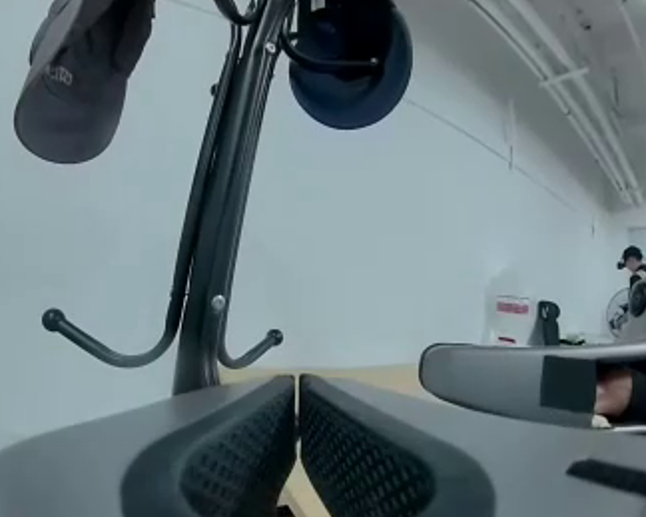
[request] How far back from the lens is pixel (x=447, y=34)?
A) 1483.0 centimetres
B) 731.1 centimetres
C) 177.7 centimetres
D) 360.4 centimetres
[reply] C)
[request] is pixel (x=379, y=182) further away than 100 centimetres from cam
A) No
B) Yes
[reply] B)
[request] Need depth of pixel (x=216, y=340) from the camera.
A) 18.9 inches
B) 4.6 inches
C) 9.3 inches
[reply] C)
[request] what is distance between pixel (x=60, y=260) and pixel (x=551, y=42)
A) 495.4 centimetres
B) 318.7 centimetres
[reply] B)
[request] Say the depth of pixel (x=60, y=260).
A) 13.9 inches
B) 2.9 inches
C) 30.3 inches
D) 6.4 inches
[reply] C)
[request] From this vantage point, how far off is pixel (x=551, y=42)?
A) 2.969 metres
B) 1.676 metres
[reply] B)
